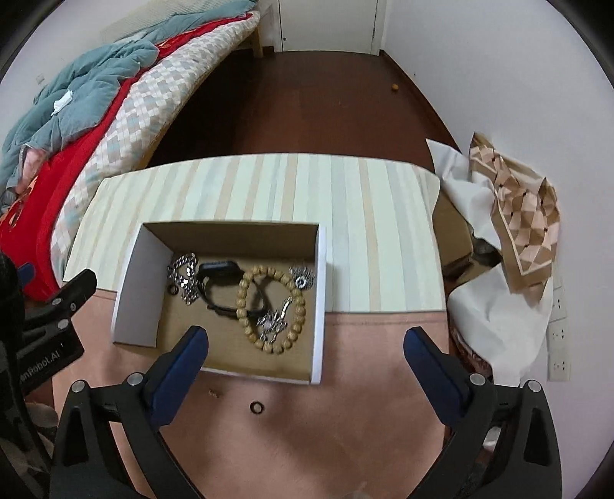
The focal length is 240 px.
Is the open cardboard box near 318,291 at a shallower depth than the black watch near 218,268?
yep
What's the as-the-crow-flies distance from the striped cloth near 269,184 to the pink cloth near 345,421?
about 11.3 in
So which is further, the pink cloth near 345,421 or the striped cloth near 269,184?
the striped cloth
how far away is point 315,118 from the camera in this shot
about 40.3 in
Point 308,103 is how far from the camera?
about 42.7 in
What is the range offset of point 461,186 behind point 156,182?
about 10.1 in
Going by depth from the camera, is point 313,94 the nearer one relative to point 249,136?
nope
Does point 240,360 lie beyond 20 in of the camera?
nope
